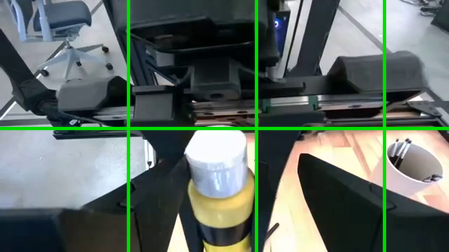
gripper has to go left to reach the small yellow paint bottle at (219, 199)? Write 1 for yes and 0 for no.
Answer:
1
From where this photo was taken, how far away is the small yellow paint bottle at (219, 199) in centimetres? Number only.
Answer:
9.9
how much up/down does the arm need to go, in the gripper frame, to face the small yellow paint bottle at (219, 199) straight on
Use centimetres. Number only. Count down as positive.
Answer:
1.0
